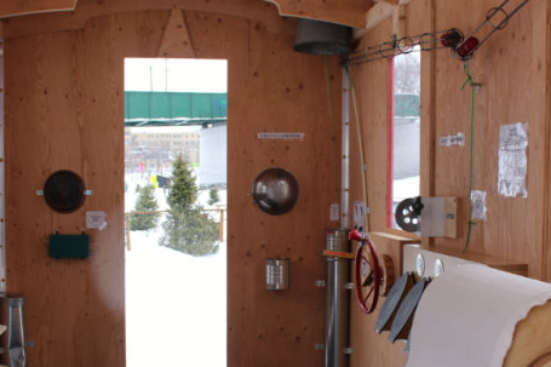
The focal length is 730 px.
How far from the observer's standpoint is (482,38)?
149 inches

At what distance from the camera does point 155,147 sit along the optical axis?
811 inches

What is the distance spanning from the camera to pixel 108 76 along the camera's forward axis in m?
6.21

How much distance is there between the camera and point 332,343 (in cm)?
618

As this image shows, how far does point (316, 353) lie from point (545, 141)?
3857mm

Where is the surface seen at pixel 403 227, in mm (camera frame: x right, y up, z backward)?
(796, -271, -4537)

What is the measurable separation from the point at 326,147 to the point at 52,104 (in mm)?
2326

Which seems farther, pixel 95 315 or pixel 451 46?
pixel 95 315

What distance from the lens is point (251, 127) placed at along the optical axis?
6.32m

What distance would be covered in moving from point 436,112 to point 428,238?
2.48ft

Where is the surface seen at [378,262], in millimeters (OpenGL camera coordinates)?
(635, -486, -4498)

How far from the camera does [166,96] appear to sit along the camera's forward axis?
43.9 ft

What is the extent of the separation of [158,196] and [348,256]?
1396cm

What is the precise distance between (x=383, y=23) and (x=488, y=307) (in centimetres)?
329

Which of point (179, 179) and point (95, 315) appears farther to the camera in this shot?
point (179, 179)

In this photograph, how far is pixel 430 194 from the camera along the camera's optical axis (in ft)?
14.6

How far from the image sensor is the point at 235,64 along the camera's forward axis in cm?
632

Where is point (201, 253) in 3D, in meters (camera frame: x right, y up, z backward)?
(-1.77, -1.68, -17.46)

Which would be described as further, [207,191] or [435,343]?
[207,191]

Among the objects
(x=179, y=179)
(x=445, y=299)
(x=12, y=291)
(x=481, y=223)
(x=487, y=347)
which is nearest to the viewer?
(x=487, y=347)

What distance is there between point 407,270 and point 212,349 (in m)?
4.06

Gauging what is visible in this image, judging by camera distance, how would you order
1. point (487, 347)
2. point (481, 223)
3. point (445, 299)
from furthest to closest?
point (481, 223) → point (445, 299) → point (487, 347)

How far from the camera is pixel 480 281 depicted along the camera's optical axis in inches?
110
